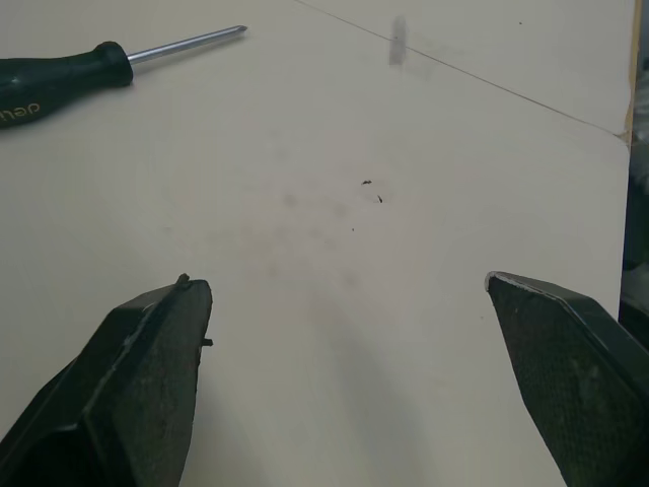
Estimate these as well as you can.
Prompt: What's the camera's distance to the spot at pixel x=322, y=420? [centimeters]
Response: 14

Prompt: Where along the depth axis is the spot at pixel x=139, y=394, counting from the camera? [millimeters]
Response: 61

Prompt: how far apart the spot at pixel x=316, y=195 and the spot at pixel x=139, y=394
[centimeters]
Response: 14

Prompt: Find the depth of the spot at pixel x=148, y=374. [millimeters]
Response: 63

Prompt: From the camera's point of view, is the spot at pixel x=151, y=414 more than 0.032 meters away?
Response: Yes

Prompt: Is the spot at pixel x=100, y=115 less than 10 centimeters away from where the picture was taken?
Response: No

